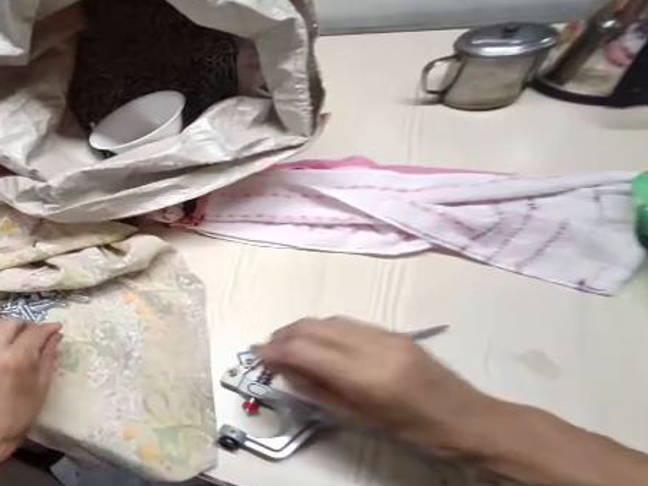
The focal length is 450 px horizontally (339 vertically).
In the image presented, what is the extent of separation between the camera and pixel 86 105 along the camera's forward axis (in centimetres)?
53.4

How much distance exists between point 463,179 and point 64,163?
0.379 metres

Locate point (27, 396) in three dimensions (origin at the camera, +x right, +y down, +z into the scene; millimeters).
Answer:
(-191, 147, 271)

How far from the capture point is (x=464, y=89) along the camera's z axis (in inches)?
25.48

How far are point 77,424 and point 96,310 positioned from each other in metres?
0.139

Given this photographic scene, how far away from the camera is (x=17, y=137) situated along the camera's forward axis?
0.373m

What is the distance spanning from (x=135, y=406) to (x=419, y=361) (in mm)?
219

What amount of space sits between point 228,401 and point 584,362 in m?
0.257

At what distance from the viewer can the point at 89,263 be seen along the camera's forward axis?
401mm

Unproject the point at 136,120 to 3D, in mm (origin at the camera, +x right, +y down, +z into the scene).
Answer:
(-184, -180, 472)

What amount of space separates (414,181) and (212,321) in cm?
26.5

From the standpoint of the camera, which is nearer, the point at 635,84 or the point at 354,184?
the point at 354,184

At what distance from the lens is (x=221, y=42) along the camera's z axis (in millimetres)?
606

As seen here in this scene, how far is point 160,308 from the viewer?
417mm

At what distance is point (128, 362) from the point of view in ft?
1.253

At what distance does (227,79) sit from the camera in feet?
1.978

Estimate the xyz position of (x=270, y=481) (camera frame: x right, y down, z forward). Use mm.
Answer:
(-34, 227, 349)

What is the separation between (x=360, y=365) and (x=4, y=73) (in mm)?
458

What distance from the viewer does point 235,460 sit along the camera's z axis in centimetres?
35.3
